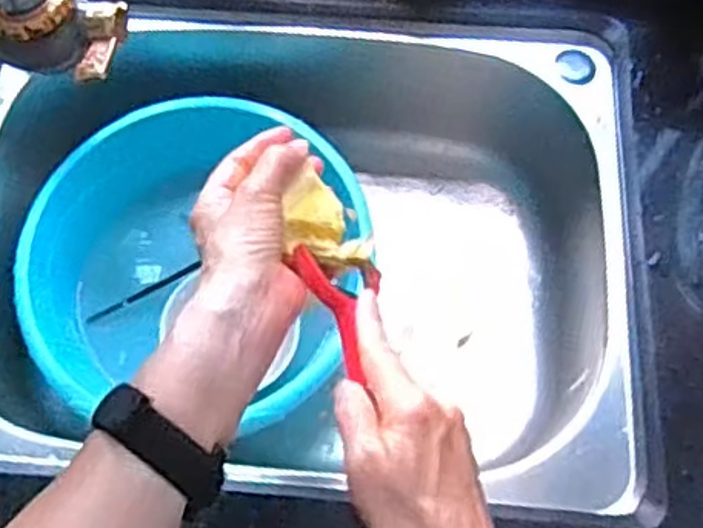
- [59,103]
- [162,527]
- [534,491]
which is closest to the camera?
[162,527]

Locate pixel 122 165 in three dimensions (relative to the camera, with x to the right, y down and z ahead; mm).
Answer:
(-219, -95, 813)

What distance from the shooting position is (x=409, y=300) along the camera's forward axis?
0.892 metres

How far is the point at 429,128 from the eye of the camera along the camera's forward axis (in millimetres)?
895

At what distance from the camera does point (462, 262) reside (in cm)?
89.2

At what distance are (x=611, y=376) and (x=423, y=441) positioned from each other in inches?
12.16

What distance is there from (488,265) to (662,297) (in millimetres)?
238

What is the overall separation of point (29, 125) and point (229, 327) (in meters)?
0.427

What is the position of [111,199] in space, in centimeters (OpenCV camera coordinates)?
(-22.7, -6.3, 81.1)

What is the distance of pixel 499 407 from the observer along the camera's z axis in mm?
830

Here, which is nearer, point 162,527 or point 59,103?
point 162,527

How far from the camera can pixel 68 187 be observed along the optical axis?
31.21 inches

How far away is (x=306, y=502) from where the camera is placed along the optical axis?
2.047 ft

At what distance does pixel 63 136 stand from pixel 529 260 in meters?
0.468

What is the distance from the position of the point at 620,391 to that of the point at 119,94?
1.711 ft

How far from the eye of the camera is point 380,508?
40.9 cm

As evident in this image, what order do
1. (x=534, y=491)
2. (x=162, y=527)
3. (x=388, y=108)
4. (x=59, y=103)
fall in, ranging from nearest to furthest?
(x=162, y=527)
(x=534, y=491)
(x=59, y=103)
(x=388, y=108)

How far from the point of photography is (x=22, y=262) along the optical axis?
0.773 m

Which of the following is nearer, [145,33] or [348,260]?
[348,260]

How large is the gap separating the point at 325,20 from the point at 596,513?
48.1cm

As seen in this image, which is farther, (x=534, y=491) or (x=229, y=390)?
(x=534, y=491)

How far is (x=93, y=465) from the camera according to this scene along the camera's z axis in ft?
1.300

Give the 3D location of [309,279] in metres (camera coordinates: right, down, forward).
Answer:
(-0.023, 0.007, 0.482)
